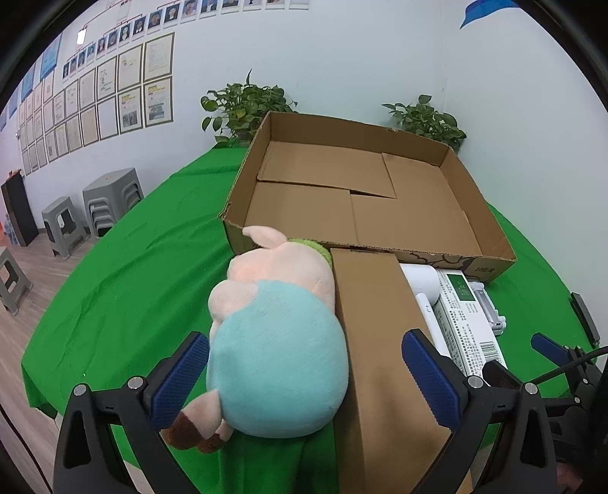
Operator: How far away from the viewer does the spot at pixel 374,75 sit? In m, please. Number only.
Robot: 1.117
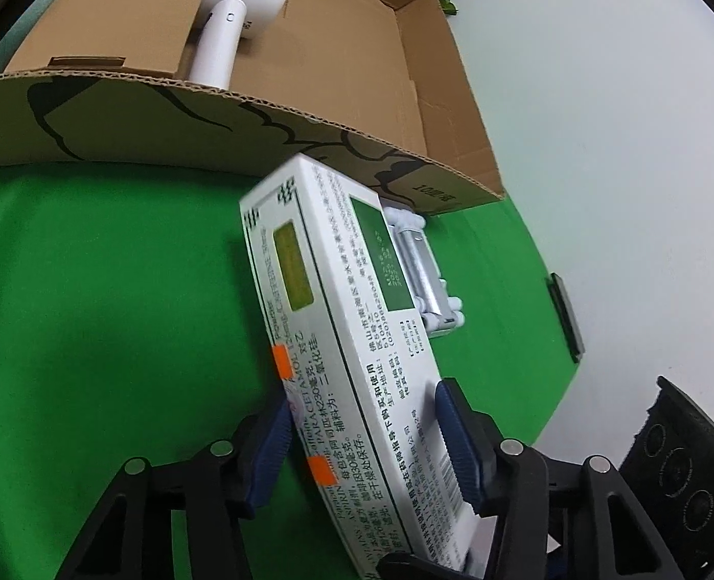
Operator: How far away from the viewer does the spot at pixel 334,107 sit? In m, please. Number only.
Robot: 0.234
